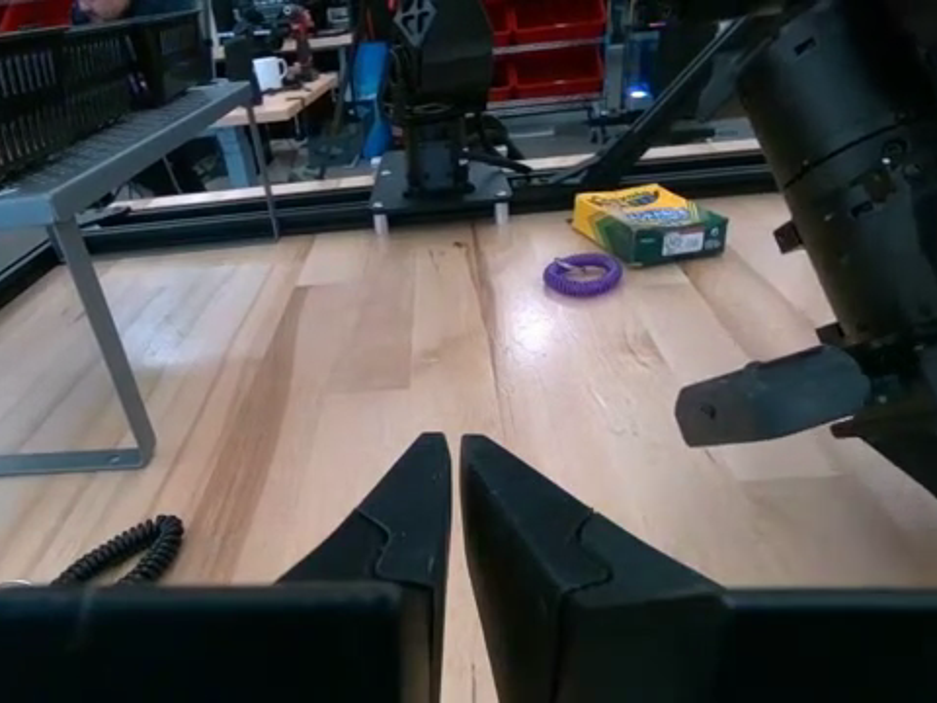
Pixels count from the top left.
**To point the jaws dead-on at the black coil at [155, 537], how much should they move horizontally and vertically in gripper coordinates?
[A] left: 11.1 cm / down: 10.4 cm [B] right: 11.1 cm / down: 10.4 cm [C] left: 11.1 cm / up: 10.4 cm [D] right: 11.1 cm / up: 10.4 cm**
A

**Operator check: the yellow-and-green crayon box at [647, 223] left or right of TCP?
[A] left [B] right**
B

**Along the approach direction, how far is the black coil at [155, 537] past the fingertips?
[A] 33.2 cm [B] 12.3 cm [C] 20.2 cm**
B

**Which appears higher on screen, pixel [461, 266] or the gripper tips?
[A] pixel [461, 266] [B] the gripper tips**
A

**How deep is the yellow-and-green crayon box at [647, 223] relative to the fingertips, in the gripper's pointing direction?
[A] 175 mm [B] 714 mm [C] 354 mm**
C

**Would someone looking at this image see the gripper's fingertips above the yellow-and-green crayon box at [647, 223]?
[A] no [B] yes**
A

